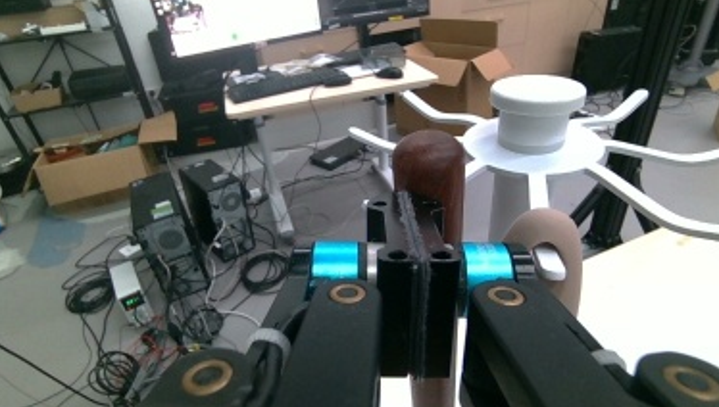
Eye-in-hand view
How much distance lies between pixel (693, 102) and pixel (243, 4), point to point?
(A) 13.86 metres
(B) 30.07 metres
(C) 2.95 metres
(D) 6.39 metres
C
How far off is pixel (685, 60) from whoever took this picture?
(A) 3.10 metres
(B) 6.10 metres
A
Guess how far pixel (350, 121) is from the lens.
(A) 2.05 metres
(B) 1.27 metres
A
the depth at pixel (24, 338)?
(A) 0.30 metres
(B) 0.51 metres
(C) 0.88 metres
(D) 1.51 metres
D
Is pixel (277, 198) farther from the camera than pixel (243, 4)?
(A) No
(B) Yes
B
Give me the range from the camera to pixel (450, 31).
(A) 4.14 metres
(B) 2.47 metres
B
